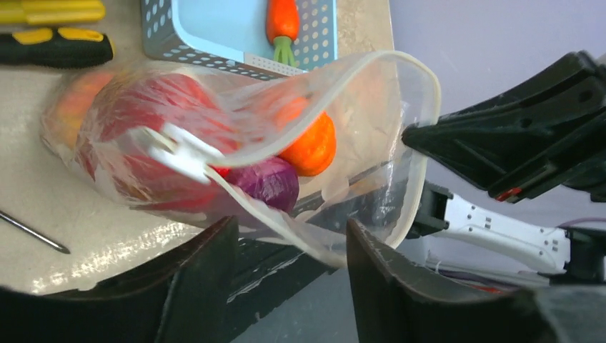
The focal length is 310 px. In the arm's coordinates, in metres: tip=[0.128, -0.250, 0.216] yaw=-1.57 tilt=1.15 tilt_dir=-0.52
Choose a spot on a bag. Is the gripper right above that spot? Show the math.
Bag: pixel (156, 126)
Where the gripper would land: (134, 208)
Offset right in the picture ≈ -0.052 m, after correcting for the viewing angle (in raw pixels, the point is right of the landing spot)
Offset up in the picture ≈ 0.043 m
Picture right, in the arm's axes = (cos(yaw), sin(yaw)) = (cos(-1.57), sin(-1.57)) = (0.001, -1.000)
Picture up, in the arm's axes = (-sin(yaw), cos(yaw)) = (1.000, 0.001)
Move = offset right · picture right + offset up · picture up = -0.052 · (0.001, -1.000) + 0.043 · (1.000, 0.001) = (0.043, 0.052) m
New position = tip + move = (0.128, -0.250) + (0.043, 0.052) = (0.171, -0.198) m
Length of the move = √(0.043² + 0.052²) = 0.067 m
Lined up (within 0.02 m)? 0.067 ≥ 0.02, so no
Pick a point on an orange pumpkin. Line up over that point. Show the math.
Orange pumpkin: pixel (310, 153)
Where the gripper would land: (134, 208)
Offset right in the picture ≈ 0.073 m
Offset up in the picture ≈ 0.047 m
Picture right, in the arm's axes = (cos(yaw), sin(yaw)) = (cos(-1.57), sin(-1.57)) = (0.001, -1.000)
Picture up, in the arm's axes = (-sin(yaw), cos(yaw)) = (1.000, 0.001)
Move = offset right · picture right + offset up · picture up = 0.073 · (0.001, -1.000) + 0.047 · (1.000, 0.001) = (0.047, -0.073) m
New position = tip + move = (0.128, -0.250) + (0.047, -0.073) = (0.175, -0.323) m
Length of the move = √(0.047² + (-0.073)²) = 0.087 m
Lined up to begin with (within 0.02 m)? 0.087 ≥ 0.02, so no
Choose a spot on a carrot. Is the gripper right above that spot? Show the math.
Carrot: pixel (283, 13)
Where the gripper would land: (134, 208)
Offset right in the picture ≈ 0.144 m
Offset up in the picture ≈ 0.239 m
Picture right, in the arm's axes = (cos(yaw), sin(yaw)) = (cos(-1.57), sin(-1.57)) = (0.001, -1.000)
Picture up, in the arm's axes = (-sin(yaw), cos(yaw)) = (1.000, 0.001)
Move = offset right · picture right + offset up · picture up = 0.144 · (0.001, -1.000) + 0.239 · (1.000, 0.001) = (0.239, -0.144) m
New position = tip + move = (0.128, -0.250) + (0.239, -0.144) = (0.367, -0.394) m
Length of the move = √(0.239² + (-0.144)²) = 0.279 m
Lined up (within 0.02 m)? 0.279 ≥ 0.02, so no
